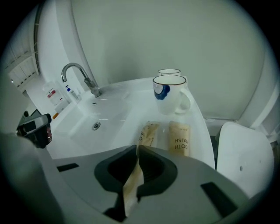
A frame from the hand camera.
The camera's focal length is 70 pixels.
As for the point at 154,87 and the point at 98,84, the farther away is the point at 98,84.
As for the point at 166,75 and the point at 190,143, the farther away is the point at 166,75.
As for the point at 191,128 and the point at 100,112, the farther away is the point at 100,112.
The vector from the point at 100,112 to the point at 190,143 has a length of 47 centimetres.
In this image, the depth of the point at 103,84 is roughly 57 centimetres.
